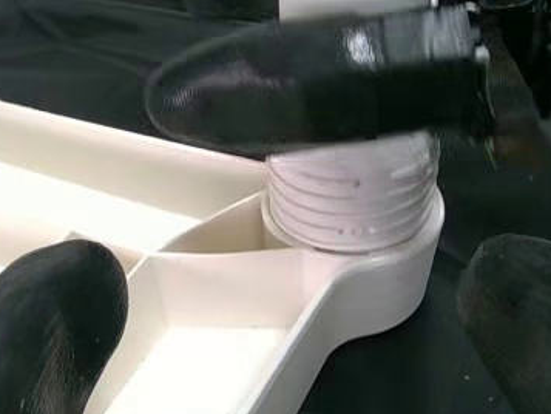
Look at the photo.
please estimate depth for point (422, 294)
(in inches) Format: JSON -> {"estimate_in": 8.2}
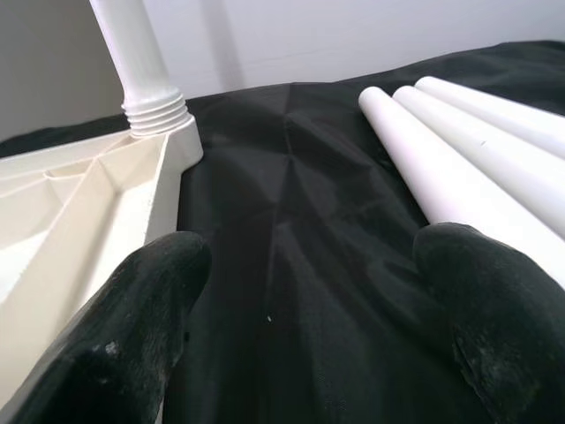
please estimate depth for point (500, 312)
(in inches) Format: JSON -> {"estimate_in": 2.6}
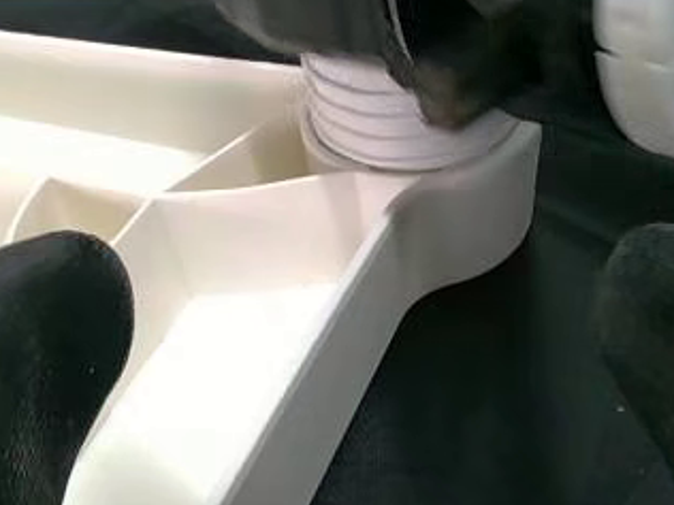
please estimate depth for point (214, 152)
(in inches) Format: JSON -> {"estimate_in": 9.0}
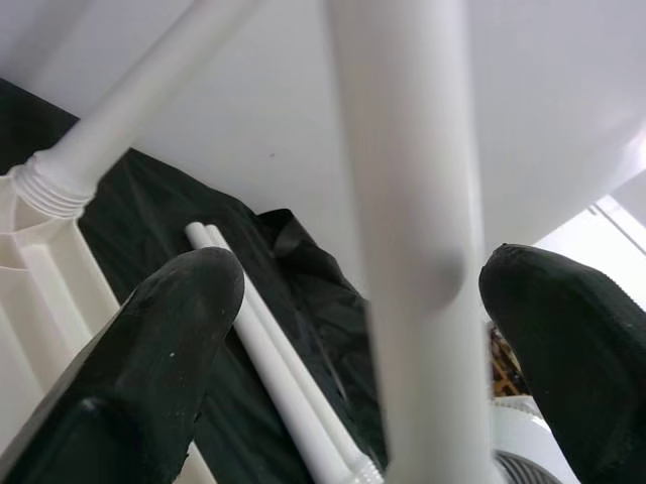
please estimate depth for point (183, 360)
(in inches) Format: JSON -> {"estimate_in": 2.7}
